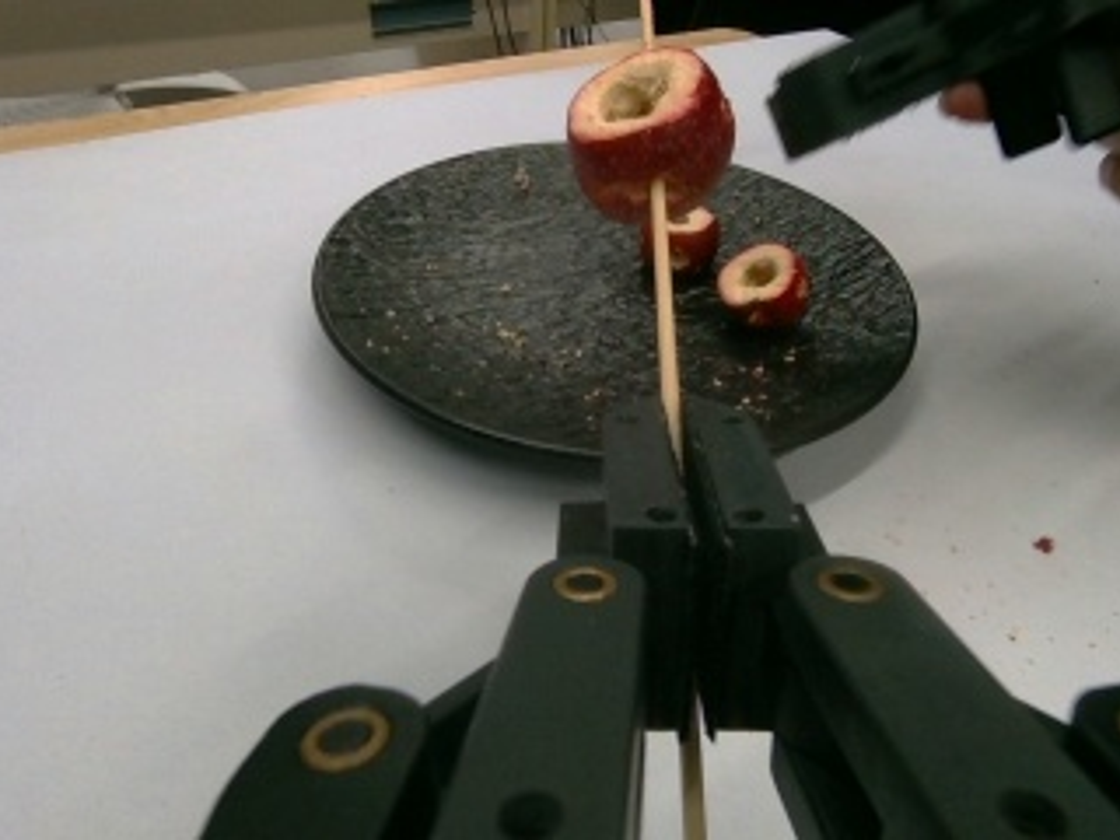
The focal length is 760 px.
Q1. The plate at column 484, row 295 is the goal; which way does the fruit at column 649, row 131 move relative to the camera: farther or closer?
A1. Farther

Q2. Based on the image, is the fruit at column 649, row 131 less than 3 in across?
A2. Yes

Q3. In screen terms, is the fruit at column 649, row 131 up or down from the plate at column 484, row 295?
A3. Up

